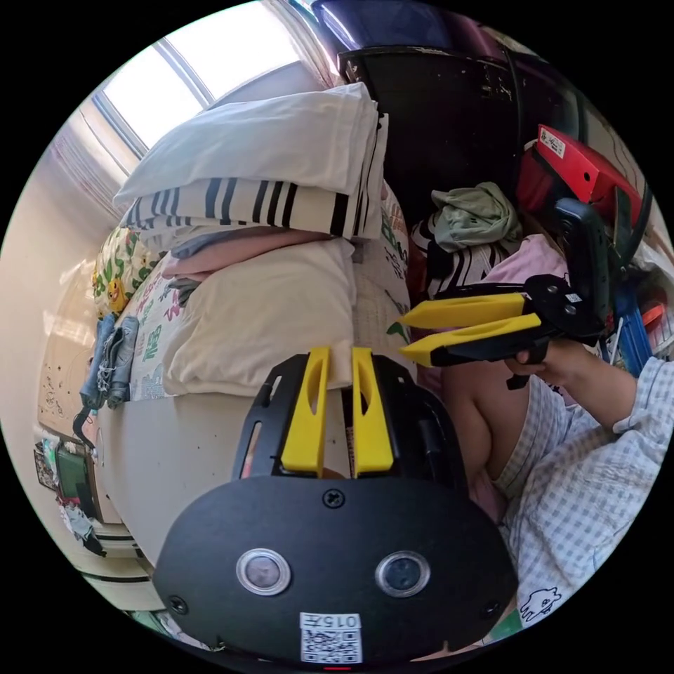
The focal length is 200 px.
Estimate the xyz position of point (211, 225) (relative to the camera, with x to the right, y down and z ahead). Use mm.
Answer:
(-209, -191, 247)

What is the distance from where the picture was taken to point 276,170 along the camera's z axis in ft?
0.628

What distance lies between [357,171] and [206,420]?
44.8 centimetres

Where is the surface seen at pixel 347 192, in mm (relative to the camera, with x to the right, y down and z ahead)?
(10, -200, 219)

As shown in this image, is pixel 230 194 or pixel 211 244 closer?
pixel 230 194

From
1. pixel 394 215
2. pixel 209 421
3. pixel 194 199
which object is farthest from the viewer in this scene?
pixel 394 215

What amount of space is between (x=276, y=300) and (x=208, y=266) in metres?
0.210

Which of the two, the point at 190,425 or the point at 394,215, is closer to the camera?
the point at 190,425

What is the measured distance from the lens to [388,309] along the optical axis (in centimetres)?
32.9

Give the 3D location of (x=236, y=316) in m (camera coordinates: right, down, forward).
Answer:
(-0.155, -0.040, 0.273)

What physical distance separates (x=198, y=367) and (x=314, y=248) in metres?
0.257

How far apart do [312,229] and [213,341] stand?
0.225 meters

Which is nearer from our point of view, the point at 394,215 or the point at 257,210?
the point at 257,210

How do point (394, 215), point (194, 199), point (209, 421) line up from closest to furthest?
point (194, 199) < point (209, 421) < point (394, 215)

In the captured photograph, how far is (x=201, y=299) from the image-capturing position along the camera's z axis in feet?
1.062

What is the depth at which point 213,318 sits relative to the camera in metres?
0.289

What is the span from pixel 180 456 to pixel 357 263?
49.2 cm

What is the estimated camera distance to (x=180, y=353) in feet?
0.939

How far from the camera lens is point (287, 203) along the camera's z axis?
0.758 feet

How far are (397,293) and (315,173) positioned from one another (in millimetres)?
261

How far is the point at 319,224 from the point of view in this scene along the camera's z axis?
0.250 metres

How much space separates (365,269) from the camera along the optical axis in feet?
1.117

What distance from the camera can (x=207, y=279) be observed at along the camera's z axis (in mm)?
329
